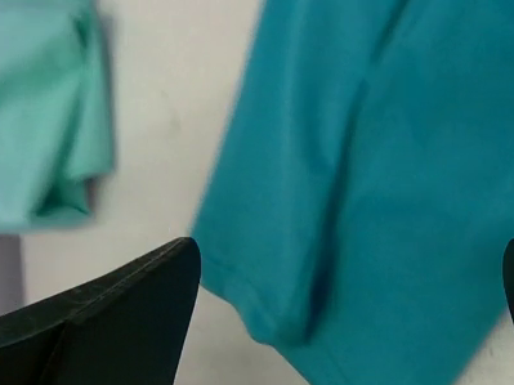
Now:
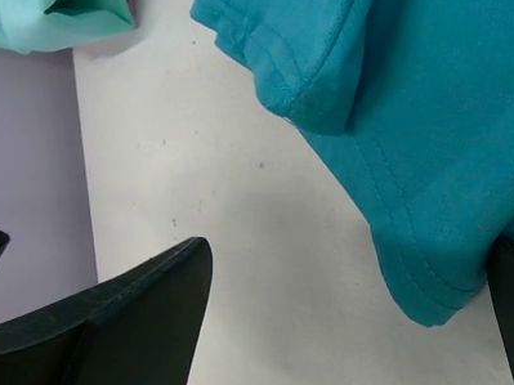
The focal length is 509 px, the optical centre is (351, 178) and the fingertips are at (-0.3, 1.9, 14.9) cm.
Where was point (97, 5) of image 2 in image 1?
[60, 202]
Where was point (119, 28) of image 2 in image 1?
[78, 219]
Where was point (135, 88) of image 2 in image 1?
[89, 261]
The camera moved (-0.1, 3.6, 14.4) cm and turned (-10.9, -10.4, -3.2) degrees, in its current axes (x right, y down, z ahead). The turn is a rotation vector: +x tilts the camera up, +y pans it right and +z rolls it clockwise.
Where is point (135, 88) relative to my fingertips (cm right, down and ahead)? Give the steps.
Match in image 1: (89, 261)
Lens distortion: small
With the camera's turn undone = (89, 261) rotated by (10.9, 10.4, 3.2) degrees = (198, 150)
Shift in x = 198 - 135 = 63 px
Pixels from centre = 198 - 351 = -153 px
Depth = (focal length · move right - pixels from centre · move ahead) / shift = (509 · (-0.1) - (-153) · 14.4) / 63 = (-50.9 - (-2203.2)) / 63 = 2152.3 / 63 = 34.2 cm
Right of the camera = (x - centre x) · depth / focal length = (135 - 351) · 34.2 / 509 = -14.5 cm
Down from the camera = (y - centre y) · depth / focal length = (88 - 178) · 34.2 / 509 = -6.0 cm
From the fingertips = (right, down, depth) - fingertips = (-14.5, -6.0, 34.2) - (-0.3, 1.9, 14.9) = (-14.2, -7.9, 19.3) cm
Between the fingers? no
